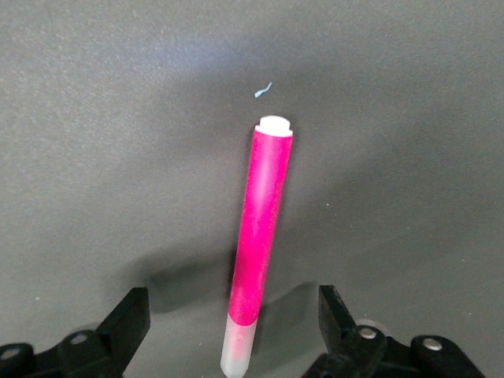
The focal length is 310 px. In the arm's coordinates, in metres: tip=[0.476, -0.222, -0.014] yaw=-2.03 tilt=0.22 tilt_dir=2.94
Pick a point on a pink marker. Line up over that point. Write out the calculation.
Pink marker: pixel (258, 235)
Spot straight below the gripper: (235, 307)
Offset right in the picture: about 0.012 m
Offset up in the picture: about 0.052 m
Picture right, in the arm's axes = (cos(yaw), sin(yaw)) = (cos(-2.03), sin(-2.03)) = (-0.443, -0.896)
Picture up, in the arm's axes = (-sin(yaw), cos(yaw)) = (0.896, -0.443)
Move = offset right * picture right + offset up * picture up = 0.012 * (-0.443, -0.896) + 0.052 * (0.896, -0.443) = (0.041, -0.034) m
Target = tip + move = (0.476, -0.222) + (0.041, -0.034) = (0.517, -0.256) m
Distance to move = sqrt(0.041^2 + (-0.034)^2) = 0.053 m
Already lined up (within 0.02 m)? 0.053 >= 0.02, so no
